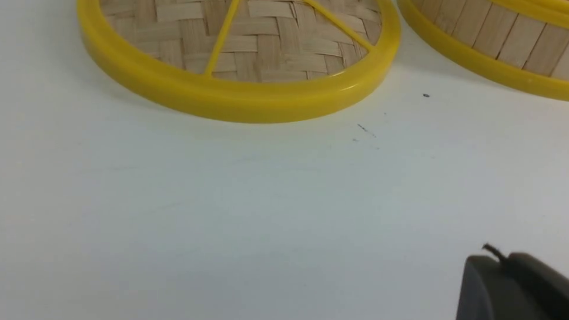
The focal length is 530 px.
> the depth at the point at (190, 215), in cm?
25.4 cm
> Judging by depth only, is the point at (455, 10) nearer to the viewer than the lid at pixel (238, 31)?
no
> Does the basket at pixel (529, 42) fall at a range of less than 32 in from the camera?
yes
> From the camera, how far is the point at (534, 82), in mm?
368 mm
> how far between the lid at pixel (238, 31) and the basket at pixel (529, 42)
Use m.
0.193 m
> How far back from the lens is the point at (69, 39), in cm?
34.3 cm
